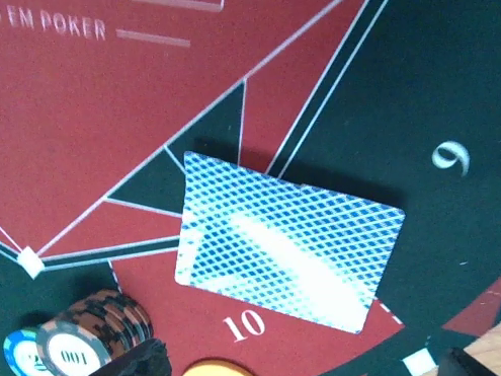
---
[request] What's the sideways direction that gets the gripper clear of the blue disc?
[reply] right
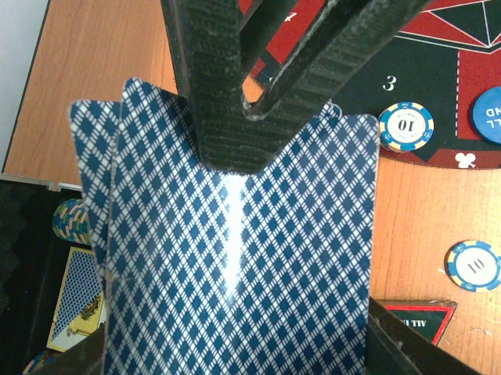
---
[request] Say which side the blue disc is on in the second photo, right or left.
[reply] right
